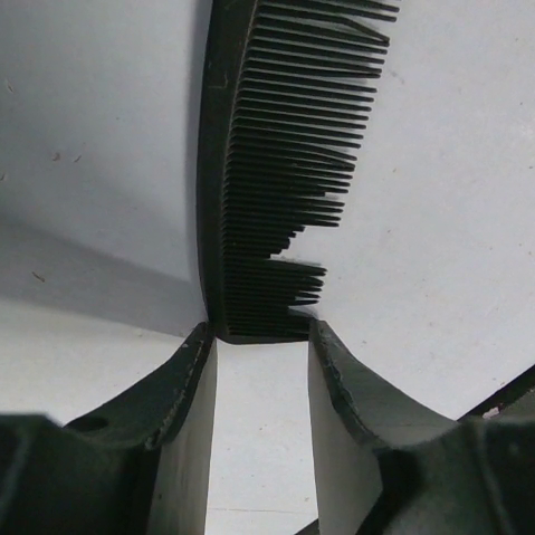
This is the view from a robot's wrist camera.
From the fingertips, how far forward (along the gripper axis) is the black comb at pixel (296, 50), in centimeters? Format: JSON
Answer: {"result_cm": 1.4}
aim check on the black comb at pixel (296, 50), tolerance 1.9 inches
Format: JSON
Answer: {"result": false}
